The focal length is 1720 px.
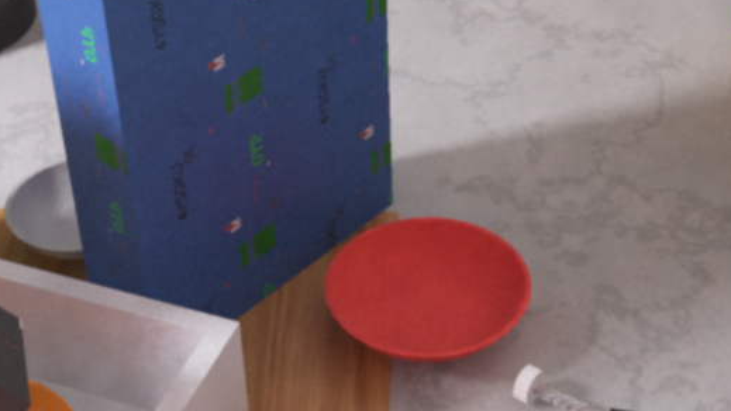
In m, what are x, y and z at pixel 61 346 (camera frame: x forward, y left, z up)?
(0.917, 0.163, -0.076)

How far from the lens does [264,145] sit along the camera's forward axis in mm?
927

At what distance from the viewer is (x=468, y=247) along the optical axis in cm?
99.5

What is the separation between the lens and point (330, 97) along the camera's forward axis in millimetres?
955

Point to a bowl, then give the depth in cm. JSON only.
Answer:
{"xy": [427, 289], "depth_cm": 98.8}

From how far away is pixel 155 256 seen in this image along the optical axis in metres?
0.897

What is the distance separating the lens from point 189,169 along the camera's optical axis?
0.887 metres

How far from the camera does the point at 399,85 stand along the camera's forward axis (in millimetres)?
1149

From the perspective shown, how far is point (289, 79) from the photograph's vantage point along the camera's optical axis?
3.016ft

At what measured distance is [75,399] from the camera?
93.0cm

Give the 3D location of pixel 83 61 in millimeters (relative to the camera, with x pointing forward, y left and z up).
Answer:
(826, 136, 70)

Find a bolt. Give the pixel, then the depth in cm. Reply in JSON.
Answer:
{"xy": [535, 389], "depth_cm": 91.6}

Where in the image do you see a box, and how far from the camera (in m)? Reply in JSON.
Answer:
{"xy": [216, 38], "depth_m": 0.859}
